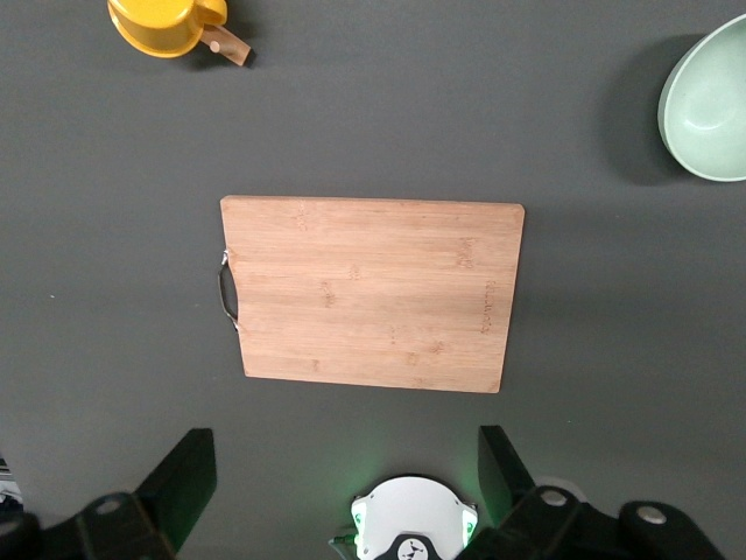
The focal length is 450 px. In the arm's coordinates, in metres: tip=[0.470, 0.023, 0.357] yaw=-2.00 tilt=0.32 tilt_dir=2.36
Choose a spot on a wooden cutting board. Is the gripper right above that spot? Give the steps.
Wooden cutting board: pixel (361, 292)
Where the gripper would land: (404, 218)
Offset right in the image ≈ -0.048 m
Offset up in the image ≈ -0.089 m
Image right, in the arm's axes = (cos(yaw), sin(yaw)) = (cos(-2.00), sin(-2.00)) = (-0.416, -0.909)
Image up, in the arm's axes = (-sin(yaw), cos(yaw)) = (0.909, -0.416)
Move = offset right × image right + offset up × image up = -0.048 × (-0.416, -0.909) + (-0.089) × (0.909, -0.416) = (-0.061, 0.081) m
New position = tip + move = (0.470, 0.023) + (-0.061, 0.081) = (0.409, 0.104) m
Length of the move = √((-0.061)² + 0.081²) = 0.101 m
Lined up (within 0.02 m)? 0.101 ≥ 0.02, so no
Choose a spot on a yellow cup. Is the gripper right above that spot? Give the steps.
Yellow cup: pixel (161, 28)
Where the gripper would land: (404, 218)
Offset right in the image ≈ -0.190 m
Offset up in the image ≈ 0.176 m
Image right, in the arm's axes = (cos(yaw), sin(yaw)) = (cos(-2.00), sin(-2.00)) = (-0.416, -0.909)
Image up, in the arm's axes = (-sin(yaw), cos(yaw)) = (0.909, -0.416)
Move = offset right × image right + offset up × image up = -0.190 × (-0.416, -0.909) + 0.176 × (0.909, -0.416) = (0.239, 0.099) m
New position = tip + move = (0.470, 0.023) + (0.239, 0.099) = (0.709, 0.122) m
Length of the move = √(0.239² + 0.099²) = 0.259 m
Lined up (within 0.02 m)? 0.259 ≥ 0.02, so no
